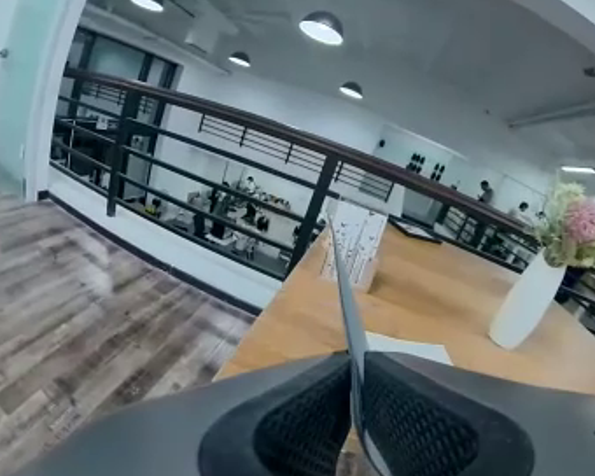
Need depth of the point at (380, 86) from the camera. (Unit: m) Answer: That's 5.017m.
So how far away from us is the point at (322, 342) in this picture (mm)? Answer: 300mm or so.
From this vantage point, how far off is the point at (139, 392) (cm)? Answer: About 85.1cm from the camera.
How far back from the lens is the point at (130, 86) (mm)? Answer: 1402mm or so.
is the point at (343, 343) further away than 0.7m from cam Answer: nope
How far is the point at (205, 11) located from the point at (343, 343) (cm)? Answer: I get 576.2cm.
